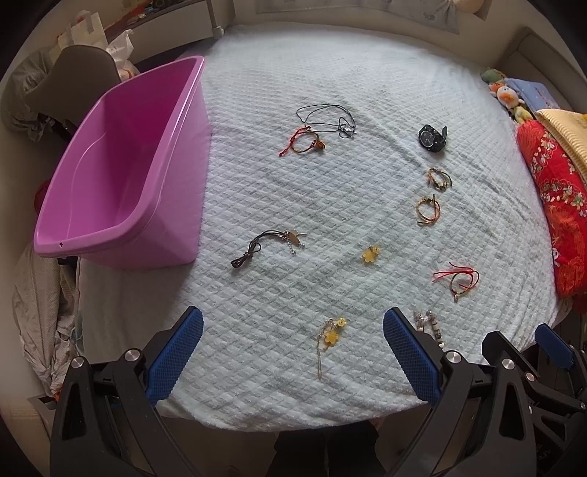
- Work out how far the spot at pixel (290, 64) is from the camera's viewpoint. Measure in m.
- approximately 0.524 m
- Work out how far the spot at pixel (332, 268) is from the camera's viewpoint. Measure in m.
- approximately 0.325 m
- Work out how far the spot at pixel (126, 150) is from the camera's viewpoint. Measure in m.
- approximately 0.364 m
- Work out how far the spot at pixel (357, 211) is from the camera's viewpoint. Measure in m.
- approximately 0.359 m
